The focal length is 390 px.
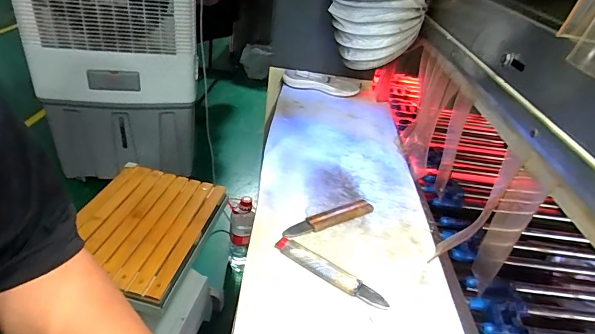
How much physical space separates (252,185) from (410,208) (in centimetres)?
130.5

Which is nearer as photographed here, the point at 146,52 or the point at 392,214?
the point at 392,214

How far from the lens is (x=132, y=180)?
39.09 inches

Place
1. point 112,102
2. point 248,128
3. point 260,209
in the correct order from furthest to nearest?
point 248,128 → point 112,102 → point 260,209

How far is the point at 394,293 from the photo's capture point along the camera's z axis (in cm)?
49.5

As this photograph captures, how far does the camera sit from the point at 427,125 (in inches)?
32.08

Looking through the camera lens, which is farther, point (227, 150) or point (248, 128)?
point (248, 128)

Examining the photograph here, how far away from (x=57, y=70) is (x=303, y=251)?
4.194ft

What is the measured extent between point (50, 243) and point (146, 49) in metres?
1.233

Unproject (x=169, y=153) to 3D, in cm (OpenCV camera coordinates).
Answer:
(-56.0, -6.0, 167.2)

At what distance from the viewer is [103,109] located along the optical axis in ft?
4.940

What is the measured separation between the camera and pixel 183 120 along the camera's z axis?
1.602 meters

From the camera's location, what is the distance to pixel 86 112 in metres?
1.499

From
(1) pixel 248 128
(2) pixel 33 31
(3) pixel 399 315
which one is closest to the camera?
(3) pixel 399 315

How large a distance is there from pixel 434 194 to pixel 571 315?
304 mm

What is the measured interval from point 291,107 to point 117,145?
3.167 ft

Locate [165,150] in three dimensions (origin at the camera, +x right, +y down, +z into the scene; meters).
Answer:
(-0.572, -0.073, 1.662)

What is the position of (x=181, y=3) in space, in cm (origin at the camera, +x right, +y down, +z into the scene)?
(-41.6, -58.6, 136.9)

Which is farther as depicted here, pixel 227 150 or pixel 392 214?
pixel 227 150

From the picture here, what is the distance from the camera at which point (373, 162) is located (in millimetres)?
787

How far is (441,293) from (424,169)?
1.392 feet

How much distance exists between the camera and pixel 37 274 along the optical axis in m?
0.335

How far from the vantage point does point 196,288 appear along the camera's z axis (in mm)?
1151
